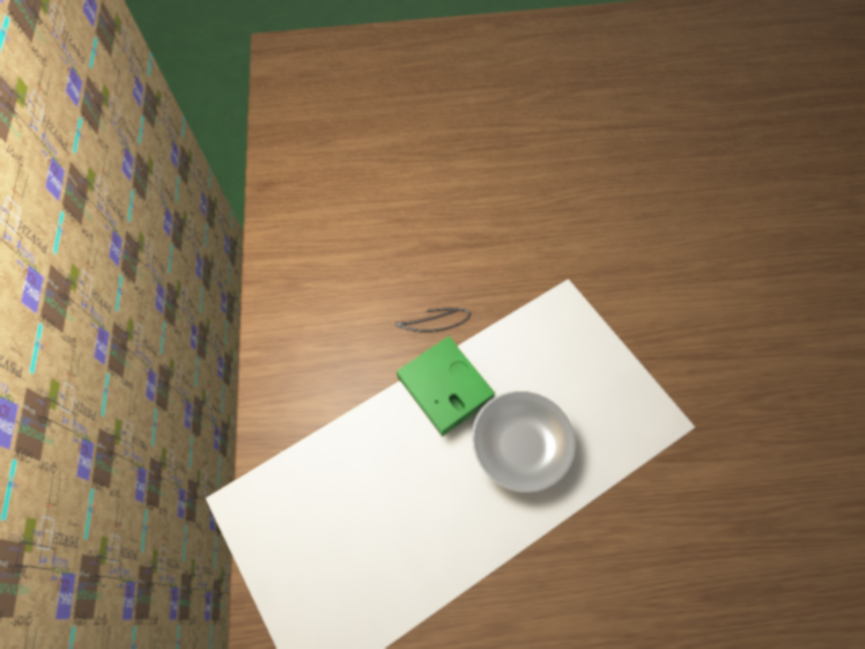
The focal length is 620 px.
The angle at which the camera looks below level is 64°.
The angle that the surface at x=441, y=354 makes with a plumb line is 90°.
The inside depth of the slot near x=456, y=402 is 2.3 cm.
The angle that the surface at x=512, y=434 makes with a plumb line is 90°.
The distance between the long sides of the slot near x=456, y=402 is 1.5 cm.
